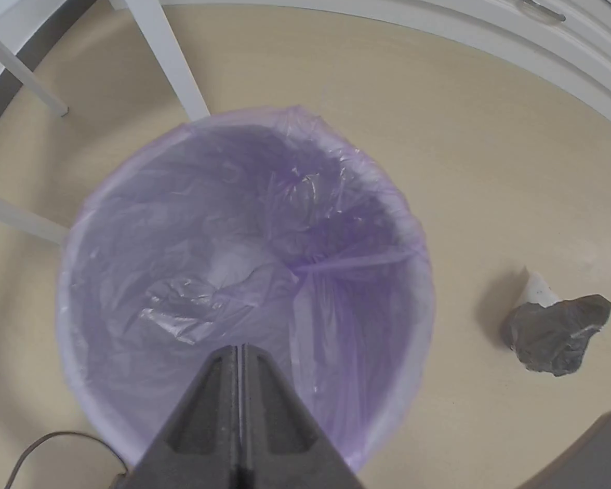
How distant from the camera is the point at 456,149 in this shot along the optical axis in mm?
438

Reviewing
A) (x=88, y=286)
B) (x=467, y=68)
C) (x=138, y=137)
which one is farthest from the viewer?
(x=467, y=68)

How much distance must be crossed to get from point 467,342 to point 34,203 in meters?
0.848

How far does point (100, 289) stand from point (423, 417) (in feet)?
1.377

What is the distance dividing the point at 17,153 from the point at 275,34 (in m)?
0.750

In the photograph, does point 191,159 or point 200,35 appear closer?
point 191,159

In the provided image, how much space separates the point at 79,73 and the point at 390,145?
0.820m

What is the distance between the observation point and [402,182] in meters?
0.422

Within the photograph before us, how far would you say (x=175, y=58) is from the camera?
200mm

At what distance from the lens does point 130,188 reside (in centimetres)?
14.1

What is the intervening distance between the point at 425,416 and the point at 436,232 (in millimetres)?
260

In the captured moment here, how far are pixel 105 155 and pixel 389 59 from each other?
0.623 m

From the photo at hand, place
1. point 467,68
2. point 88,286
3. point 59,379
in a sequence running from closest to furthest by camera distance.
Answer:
1. point 88,286
2. point 59,379
3. point 467,68

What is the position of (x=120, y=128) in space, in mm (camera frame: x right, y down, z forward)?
(-377, -240, 437)

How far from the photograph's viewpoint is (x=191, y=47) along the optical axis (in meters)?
0.493

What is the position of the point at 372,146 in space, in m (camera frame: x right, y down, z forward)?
(0.116, -0.158, 0.435)

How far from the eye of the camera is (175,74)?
21.6cm

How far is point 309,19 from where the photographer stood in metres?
0.516

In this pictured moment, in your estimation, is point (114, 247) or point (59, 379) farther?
point (59, 379)

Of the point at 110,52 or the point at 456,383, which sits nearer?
the point at 456,383

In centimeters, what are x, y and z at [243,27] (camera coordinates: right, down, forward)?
(-12.1, -51.7, 50.9)

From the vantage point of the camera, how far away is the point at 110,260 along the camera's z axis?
5.80 inches

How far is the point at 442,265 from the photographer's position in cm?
39.4
